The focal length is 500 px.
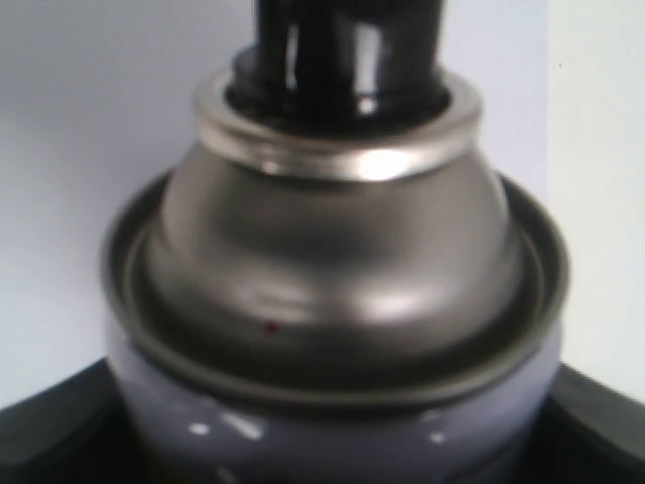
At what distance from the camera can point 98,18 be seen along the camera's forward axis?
0.493 ft

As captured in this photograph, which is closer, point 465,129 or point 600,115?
point 465,129

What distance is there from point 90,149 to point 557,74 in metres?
0.187

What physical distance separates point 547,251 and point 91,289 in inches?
7.28

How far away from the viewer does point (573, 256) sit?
22.9cm

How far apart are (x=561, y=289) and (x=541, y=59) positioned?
99mm

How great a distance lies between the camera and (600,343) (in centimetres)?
24.2

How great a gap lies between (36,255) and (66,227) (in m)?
0.012

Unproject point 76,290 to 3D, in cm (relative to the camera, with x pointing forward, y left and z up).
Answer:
(15.7, 7.7, -2.2)

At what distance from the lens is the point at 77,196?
0.154 m

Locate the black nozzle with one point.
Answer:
(343,45)

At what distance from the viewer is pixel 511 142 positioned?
20.9cm

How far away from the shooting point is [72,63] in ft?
0.489

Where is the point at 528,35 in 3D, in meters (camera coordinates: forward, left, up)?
(0.206, -0.085, 0.076)

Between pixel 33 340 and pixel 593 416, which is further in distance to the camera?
pixel 33 340

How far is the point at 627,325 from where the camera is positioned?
24.7 cm

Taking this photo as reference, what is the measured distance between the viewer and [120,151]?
0.513 ft

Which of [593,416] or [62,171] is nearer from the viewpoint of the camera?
[593,416]
